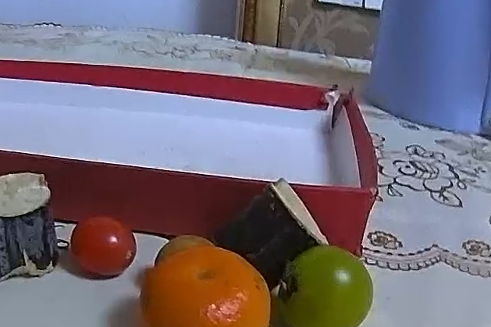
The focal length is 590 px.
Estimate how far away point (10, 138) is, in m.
0.380
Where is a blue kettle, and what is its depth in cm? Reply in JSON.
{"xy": [455, 44], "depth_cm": 44.9}
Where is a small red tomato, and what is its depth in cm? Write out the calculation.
Pixel: (104, 244)
Endpoints: (70, 238), (135, 254)
Apparent span = √((135 − 70)² + (254 − 238)²) = 67 px
Physical span ≈ 2.8 cm
Distance from the camera = focal length × physical span ÷ apparent span = 590 × 2.8 ÷ 67 = 24.7 cm
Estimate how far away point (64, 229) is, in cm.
27.0
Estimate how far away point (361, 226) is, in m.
0.254
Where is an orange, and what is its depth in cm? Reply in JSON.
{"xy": [204, 301], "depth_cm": 17.6}
